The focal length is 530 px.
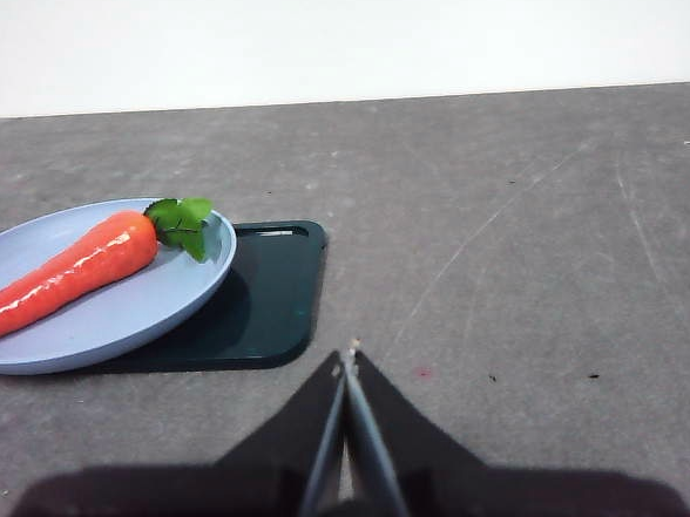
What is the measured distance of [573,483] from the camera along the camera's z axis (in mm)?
56

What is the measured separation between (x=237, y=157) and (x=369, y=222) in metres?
0.216

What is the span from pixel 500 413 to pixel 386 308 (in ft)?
0.335

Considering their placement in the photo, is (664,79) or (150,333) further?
(664,79)

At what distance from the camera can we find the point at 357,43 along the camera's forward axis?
69.5cm

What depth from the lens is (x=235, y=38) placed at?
700 mm

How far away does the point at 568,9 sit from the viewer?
65.9cm

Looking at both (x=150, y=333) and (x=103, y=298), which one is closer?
(x=150, y=333)

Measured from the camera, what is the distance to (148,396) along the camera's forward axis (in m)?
0.291

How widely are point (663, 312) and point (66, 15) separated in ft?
2.490

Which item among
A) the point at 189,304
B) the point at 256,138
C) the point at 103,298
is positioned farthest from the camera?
the point at 256,138

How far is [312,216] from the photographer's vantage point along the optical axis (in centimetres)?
45.6

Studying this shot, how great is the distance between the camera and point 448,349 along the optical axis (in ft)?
1.001

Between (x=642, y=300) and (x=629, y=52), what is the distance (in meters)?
0.488

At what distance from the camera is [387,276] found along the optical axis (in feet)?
1.220

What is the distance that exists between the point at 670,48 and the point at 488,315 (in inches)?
22.13

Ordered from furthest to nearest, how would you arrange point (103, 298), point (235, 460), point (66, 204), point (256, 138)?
point (256, 138), point (66, 204), point (103, 298), point (235, 460)

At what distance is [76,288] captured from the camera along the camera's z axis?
344 mm

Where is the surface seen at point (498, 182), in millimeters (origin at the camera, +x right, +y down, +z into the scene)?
(140, -70, 485)

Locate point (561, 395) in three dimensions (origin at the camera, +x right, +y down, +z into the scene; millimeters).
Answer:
(111, 70, 271)

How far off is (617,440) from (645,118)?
0.472 metres

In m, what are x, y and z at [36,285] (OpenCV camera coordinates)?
(-0.192, 0.017, 0.332)

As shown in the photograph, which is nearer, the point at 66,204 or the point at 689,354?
the point at 689,354
